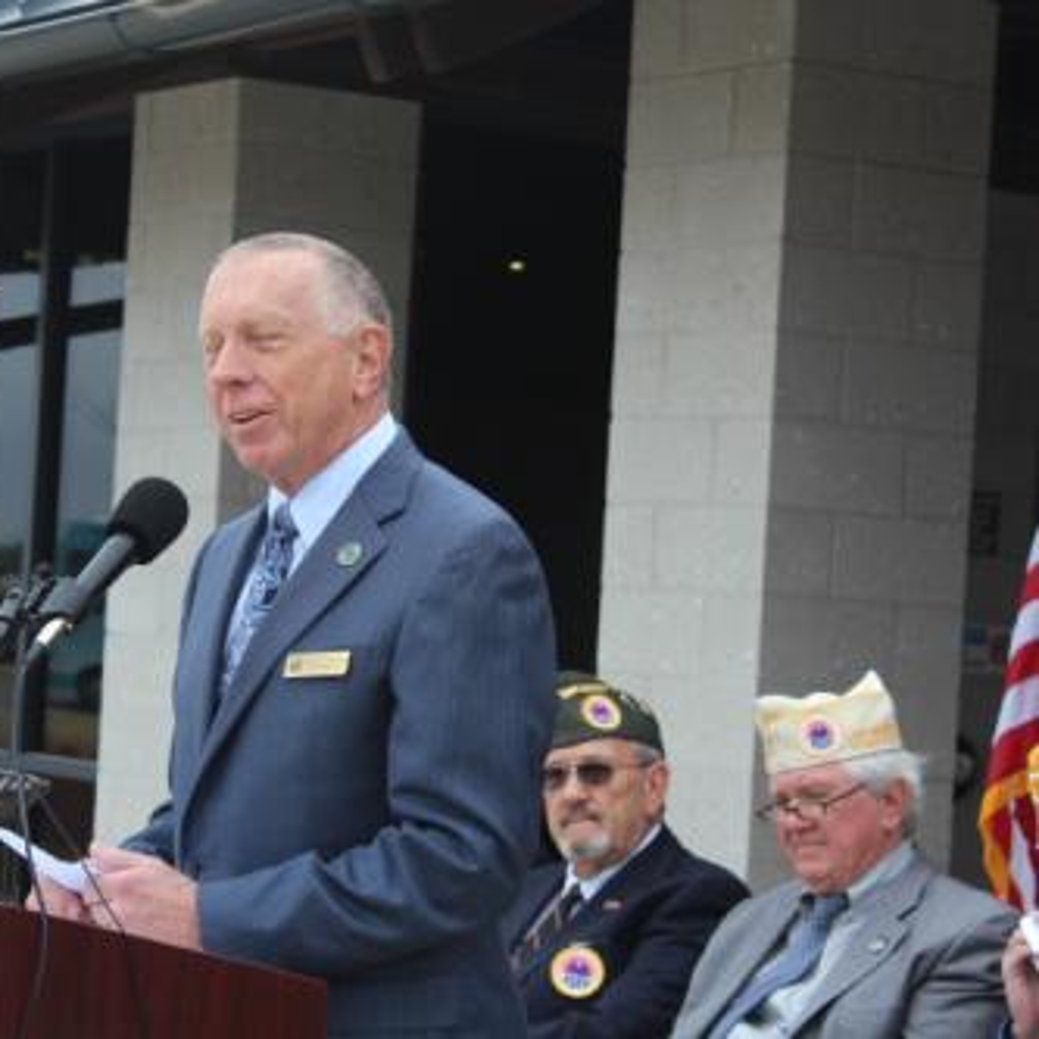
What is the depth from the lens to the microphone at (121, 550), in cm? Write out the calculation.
Edges: (169, 479), (32, 662)
Real size across the view ≈ 28.1 cm
Apparent size = √((169 - 32)² + (662 - 479)²) = 229 px
Focal length ≈ 4630 px
Distance = focal length · real size / apparent size = 4630 · 28.1 / 229 = 568.1 cm
